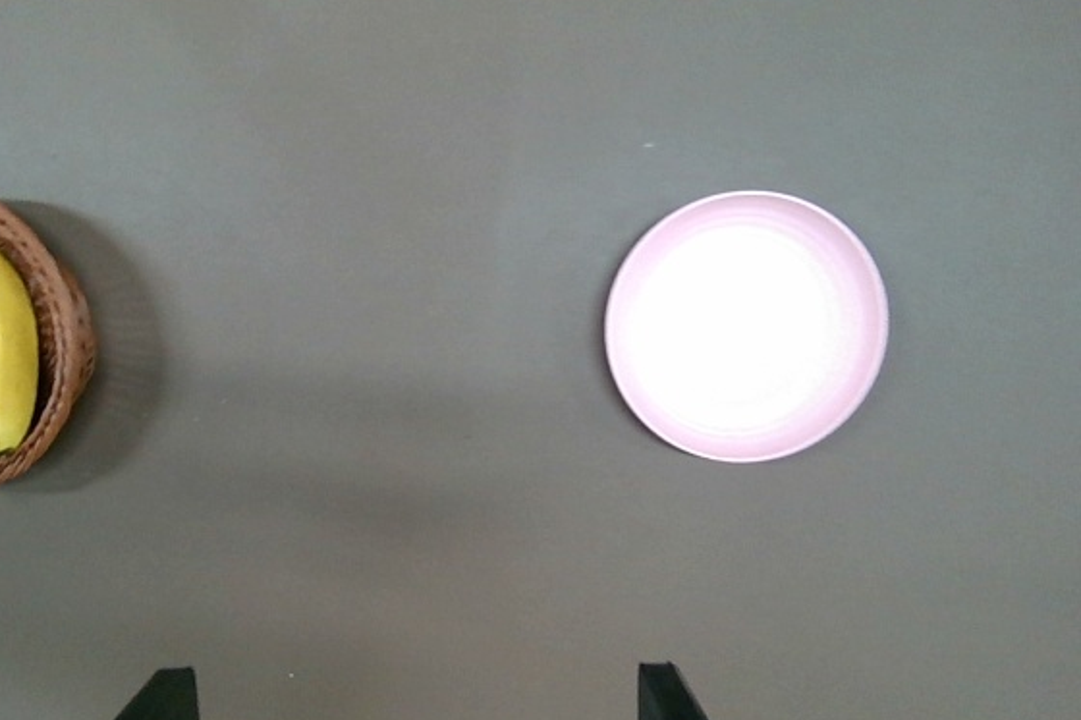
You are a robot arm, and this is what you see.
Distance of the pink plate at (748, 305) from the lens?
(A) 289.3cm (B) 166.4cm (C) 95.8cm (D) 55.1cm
D
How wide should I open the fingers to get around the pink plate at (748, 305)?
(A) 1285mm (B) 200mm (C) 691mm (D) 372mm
B
